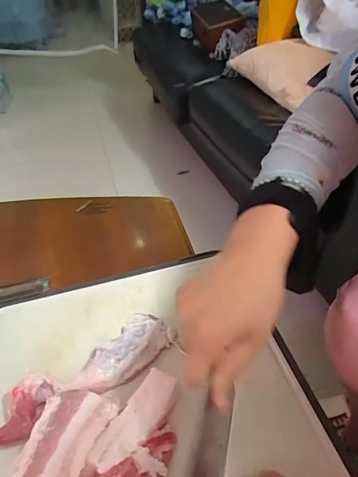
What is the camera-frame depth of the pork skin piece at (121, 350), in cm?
35.3
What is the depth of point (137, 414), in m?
0.290
